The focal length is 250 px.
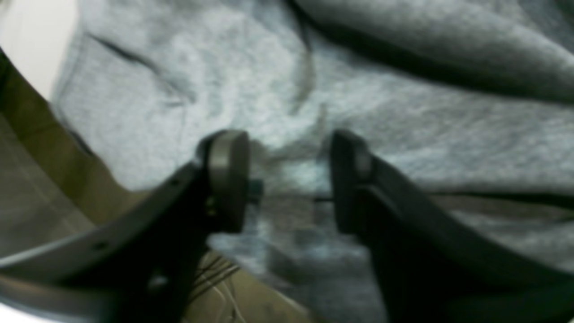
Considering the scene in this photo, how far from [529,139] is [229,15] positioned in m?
0.15

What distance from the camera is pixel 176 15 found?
0.489 ft

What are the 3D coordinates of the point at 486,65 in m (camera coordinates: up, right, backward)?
(0.039, 0.080, -0.099)

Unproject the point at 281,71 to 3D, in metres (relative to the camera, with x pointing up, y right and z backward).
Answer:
(0.046, -0.003, -0.125)

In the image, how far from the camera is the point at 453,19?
94 millimetres

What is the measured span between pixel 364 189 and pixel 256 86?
82mm

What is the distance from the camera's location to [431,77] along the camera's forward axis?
10.3 cm

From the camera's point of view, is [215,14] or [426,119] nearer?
[426,119]

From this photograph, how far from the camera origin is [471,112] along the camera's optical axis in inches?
3.97

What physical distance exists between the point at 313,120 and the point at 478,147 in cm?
6.9

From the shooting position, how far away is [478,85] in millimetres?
102

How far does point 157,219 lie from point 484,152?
0.12 m

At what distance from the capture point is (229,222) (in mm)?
93

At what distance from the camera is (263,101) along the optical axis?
125mm

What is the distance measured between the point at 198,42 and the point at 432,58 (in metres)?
0.12

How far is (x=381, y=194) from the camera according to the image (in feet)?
0.24

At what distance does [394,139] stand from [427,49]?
40 millimetres

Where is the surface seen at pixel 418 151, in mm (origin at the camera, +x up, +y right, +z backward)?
(4, 55, -104)

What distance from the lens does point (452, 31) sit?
3.76 inches

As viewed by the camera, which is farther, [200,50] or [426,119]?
[200,50]

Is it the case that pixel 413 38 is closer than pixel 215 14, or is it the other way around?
pixel 413 38
